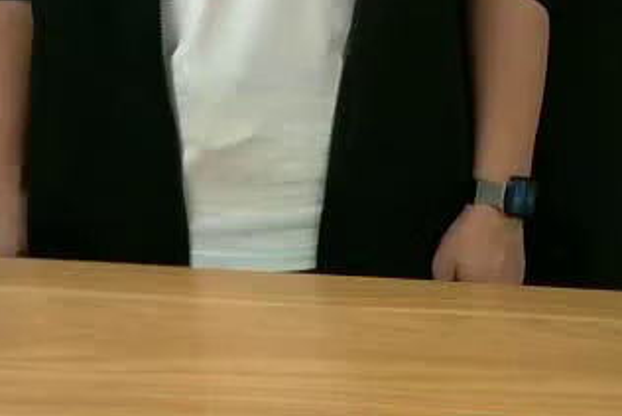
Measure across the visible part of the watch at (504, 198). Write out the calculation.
Real size ≈ 5.5 cm
Opposite edges: (473, 198), (536, 198)
Size in the image = 536 - 473 = 63 px
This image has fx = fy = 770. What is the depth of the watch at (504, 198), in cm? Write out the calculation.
Depth = focal length × real size / size in the image = 770 × 5.5 / 63 = 67.2 cm
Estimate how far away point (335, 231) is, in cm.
68.2
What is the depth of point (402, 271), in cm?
70.0
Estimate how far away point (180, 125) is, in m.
0.643
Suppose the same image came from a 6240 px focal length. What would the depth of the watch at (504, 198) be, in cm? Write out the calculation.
Depth = focal length × real size / size in the image = 6240 × 5.5 / 63 = 544.8 cm
